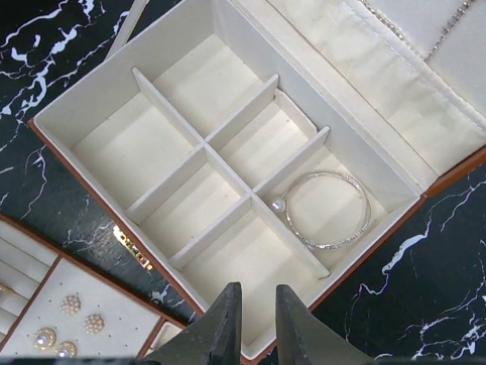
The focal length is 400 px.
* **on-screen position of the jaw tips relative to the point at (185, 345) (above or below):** above
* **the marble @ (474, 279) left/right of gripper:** right
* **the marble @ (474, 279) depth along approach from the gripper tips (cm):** 11
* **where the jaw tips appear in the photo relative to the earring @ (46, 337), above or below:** above
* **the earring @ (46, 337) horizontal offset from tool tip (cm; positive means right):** -16
